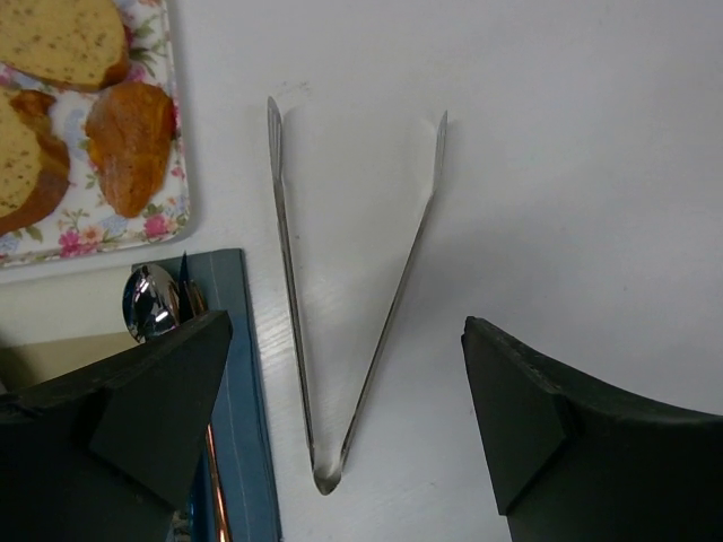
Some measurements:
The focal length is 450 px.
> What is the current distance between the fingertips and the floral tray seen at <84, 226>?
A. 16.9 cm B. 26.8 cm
B
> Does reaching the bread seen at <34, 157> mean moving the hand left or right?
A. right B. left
B
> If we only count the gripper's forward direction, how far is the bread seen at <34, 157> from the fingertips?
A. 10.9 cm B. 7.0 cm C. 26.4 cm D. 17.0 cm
D
